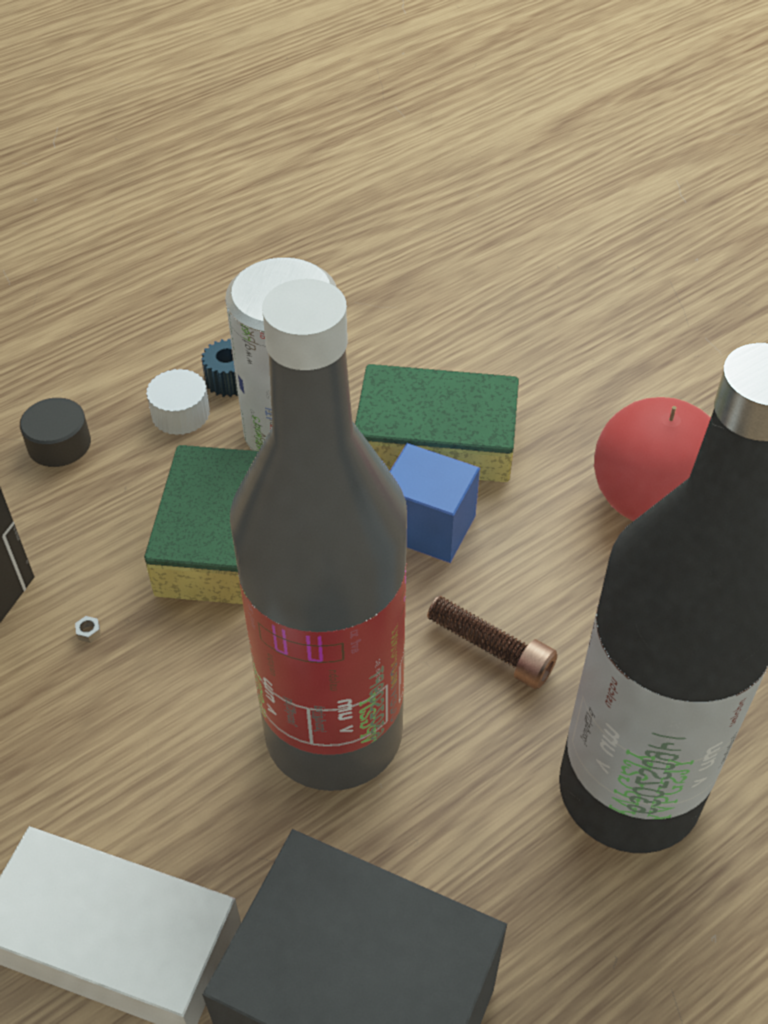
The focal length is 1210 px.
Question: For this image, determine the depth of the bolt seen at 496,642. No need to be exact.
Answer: It's about 675 mm away.

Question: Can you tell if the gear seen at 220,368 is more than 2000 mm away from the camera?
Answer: Nope

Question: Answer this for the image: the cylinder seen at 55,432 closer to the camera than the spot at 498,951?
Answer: Nope

